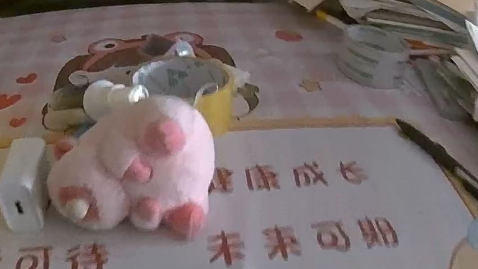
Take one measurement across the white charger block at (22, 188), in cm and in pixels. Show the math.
Real span ≈ 6.5 cm
Opposite edges: (17, 232), (28, 137)
Span in the image = √((28 − 17)² + (232 − 137)²) = 96 px
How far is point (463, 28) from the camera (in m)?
0.43
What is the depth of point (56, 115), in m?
0.34
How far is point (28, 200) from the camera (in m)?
0.26
